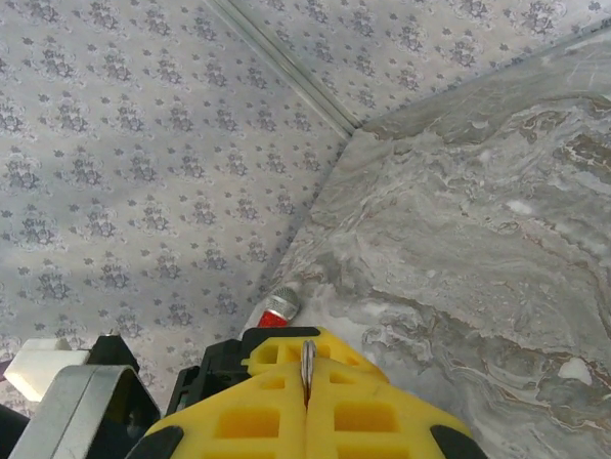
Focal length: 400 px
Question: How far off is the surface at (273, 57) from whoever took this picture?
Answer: approximately 78.9 cm

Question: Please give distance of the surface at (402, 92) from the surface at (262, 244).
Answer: approximately 38.4 cm

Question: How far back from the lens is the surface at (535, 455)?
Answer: approximately 27.5 cm

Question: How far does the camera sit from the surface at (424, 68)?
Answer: approximately 65.8 cm

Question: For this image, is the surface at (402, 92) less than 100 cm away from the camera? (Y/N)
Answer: Y

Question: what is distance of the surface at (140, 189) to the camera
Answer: approximately 66.4 cm

